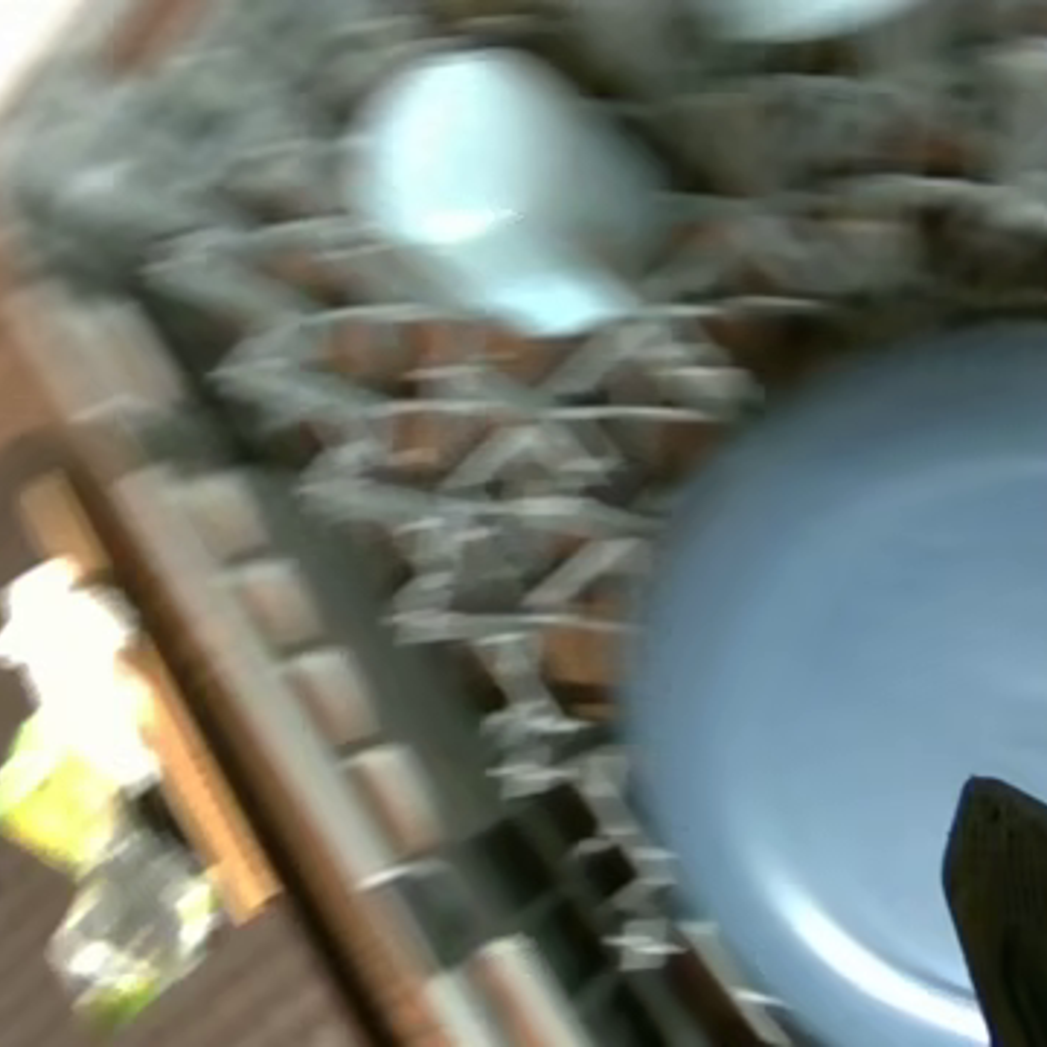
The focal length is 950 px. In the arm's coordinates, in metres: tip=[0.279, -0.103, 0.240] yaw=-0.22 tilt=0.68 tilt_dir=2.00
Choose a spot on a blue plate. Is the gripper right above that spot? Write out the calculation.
Blue plate: at (1039, 571)
Spot straight below the gripper: (747, 723)
Error right in the picture ~ 0.061 m
Error up in the picture ~ 0.035 m
Picture right, in the arm's axes = (cos(yaw), sin(yaw)) = (cos(-0.22), sin(-0.22)) = (0.976, -0.218)
Picture up, in the arm's axes = (-sin(yaw), cos(yaw)) = (0.218, 0.976)
Move = error right * picture right + error up * picture up = 0.061 * (0.976, -0.218) + 0.035 * (0.218, 0.976) = (0.067, 0.021) m
New position = tip + move = (0.279, -0.103) + (0.067, 0.021) = (0.346, -0.082) m
Length of the move = sqrt(0.067**2 + 0.021**2) = 0.070 m
Lined up (within 0.02 m)? 0.070 >= 0.02, so no
